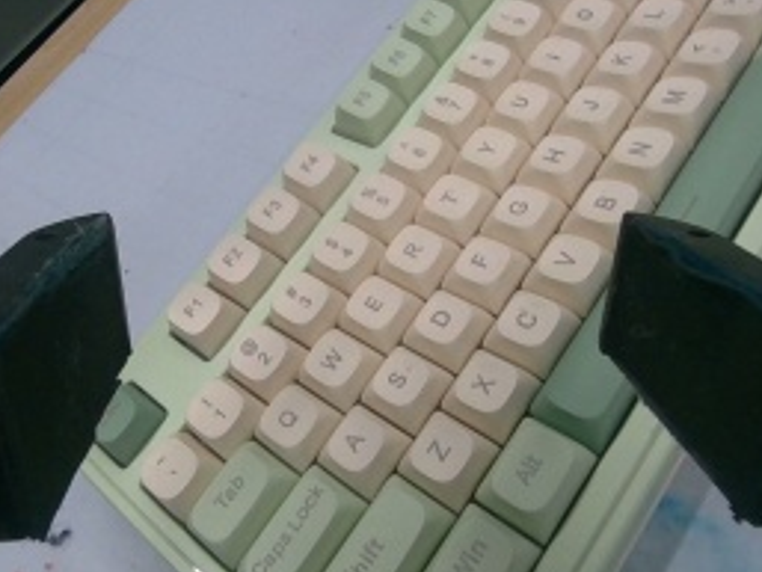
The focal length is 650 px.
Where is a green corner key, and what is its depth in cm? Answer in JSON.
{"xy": [131, 422], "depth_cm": 17.8}
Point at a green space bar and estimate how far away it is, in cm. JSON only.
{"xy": [742, 122], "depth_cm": 16.1}
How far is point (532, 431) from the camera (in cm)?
14.3
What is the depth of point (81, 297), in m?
0.088
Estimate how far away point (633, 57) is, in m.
0.182
